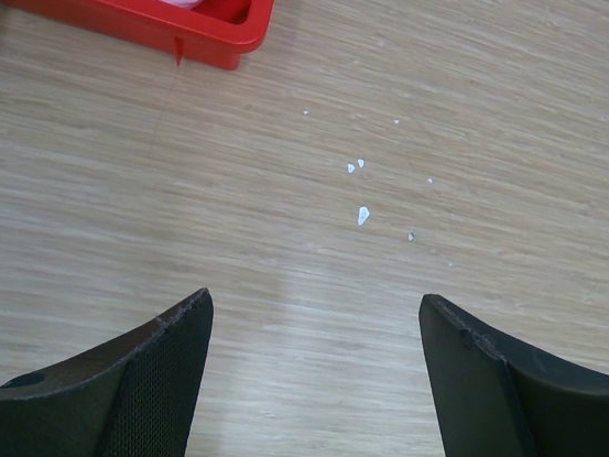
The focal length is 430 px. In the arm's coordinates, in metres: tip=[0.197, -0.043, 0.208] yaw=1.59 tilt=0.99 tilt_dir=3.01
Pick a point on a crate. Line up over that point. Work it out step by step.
Crate: at (226, 26)
Where the gripper would land: (263, 295)
Gap right in the picture: about -0.034 m
Gap up in the picture: about 0.168 m
Picture right, in the arm's axes = (cos(yaw), sin(yaw)) = (cos(1.59), sin(1.59)) = (-0.019, 1.000)
Picture up, in the arm's axes = (-sin(yaw), cos(yaw)) = (-1.000, -0.019)
Move = gap right * picture right + gap up * picture up = -0.034 * (-0.019, 1.000) + 0.168 * (-1.000, -0.019) = (-0.167, -0.037) m
New position = tip + move = (0.197, -0.043) + (-0.167, -0.037) = (0.030, -0.080) m
Distance to move = sqrt((-0.167)^2 + (-0.037)^2) = 0.171 m
Lined up already (within 0.02 m)? 0.171 >= 0.02, so no
